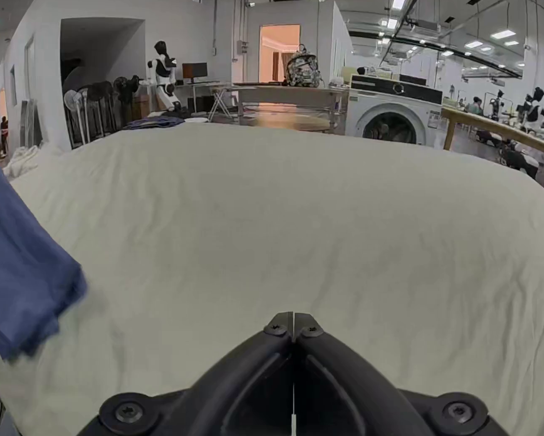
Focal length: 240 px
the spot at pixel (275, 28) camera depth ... 204 in
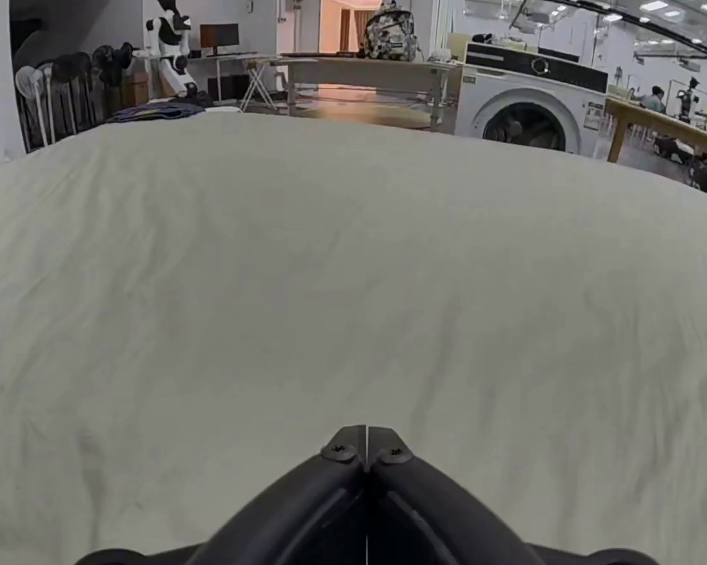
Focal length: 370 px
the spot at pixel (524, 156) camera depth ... 30 in
